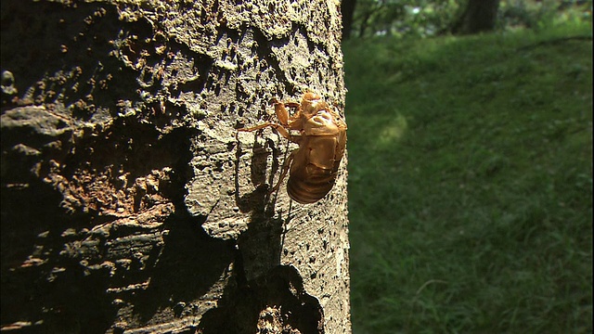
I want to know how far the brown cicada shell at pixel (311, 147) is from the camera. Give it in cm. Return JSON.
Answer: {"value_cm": 22.9}
